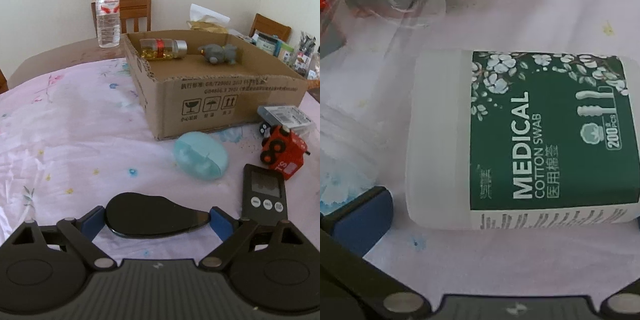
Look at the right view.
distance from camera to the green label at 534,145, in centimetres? around 11.6 cm
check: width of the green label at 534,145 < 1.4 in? no
